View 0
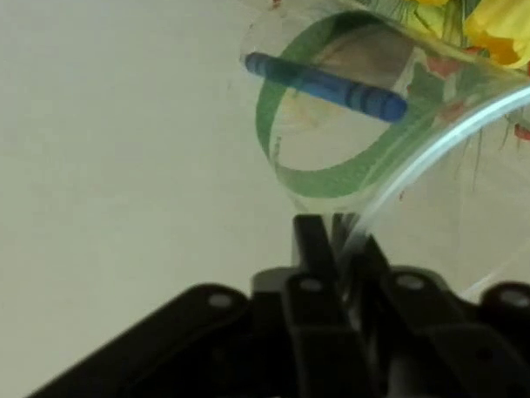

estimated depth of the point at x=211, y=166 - 54.4 centimetres
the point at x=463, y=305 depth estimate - 12.7 centimetres
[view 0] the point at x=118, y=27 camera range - 49.3 centimetres
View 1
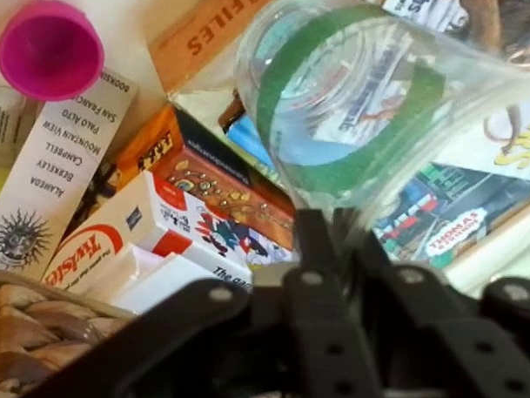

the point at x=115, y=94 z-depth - 41.4 centimetres
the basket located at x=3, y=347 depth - 30.5 centimetres
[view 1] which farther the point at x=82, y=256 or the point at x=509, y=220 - The point at x=509, y=220
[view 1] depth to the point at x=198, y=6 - 38.8 centimetres
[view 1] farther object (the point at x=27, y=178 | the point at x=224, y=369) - The point at x=27, y=178
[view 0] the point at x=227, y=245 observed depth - 56.7 centimetres
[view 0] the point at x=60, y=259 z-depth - 52.8 centimetres
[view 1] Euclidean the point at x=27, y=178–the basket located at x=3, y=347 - 12.5 centimetres
